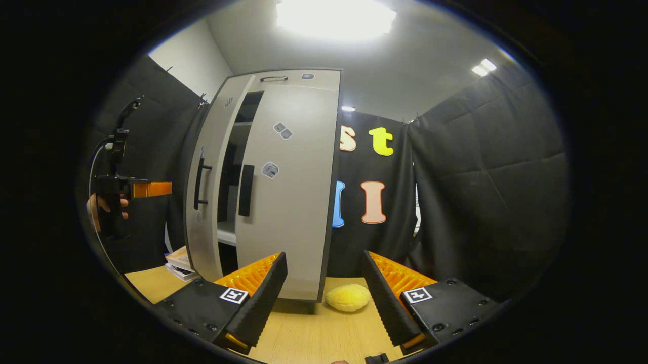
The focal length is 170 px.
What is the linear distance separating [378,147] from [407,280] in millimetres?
1135

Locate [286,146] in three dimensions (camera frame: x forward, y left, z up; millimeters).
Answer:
(422, 102, 123)

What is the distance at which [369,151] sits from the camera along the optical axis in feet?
3.527

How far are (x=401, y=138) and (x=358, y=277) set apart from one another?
1.208m

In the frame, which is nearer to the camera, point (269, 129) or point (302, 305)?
point (269, 129)

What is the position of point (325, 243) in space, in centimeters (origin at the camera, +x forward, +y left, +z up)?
(42.6, -0.5, -18.3)

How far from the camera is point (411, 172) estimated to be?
1.031m

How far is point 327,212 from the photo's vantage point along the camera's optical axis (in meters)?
0.430

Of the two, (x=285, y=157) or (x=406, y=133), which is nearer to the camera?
(x=285, y=157)

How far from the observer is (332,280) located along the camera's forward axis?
32.16 inches

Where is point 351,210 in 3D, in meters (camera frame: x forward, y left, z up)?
(0.962, -0.164, -0.171)

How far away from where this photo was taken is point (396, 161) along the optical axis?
3.539 ft

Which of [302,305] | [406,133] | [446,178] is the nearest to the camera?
[302,305]

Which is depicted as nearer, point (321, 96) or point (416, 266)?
point (321, 96)

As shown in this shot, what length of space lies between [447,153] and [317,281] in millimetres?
940

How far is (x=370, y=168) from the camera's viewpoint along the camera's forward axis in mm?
1041

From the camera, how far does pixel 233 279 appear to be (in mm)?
83

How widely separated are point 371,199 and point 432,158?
50.1cm

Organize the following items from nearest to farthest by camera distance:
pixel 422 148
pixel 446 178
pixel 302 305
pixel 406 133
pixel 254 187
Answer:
pixel 254 187
pixel 302 305
pixel 446 178
pixel 422 148
pixel 406 133

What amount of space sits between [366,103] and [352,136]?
516mm

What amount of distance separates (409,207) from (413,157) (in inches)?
16.32

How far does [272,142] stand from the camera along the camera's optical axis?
418 mm

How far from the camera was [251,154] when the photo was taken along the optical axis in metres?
0.410
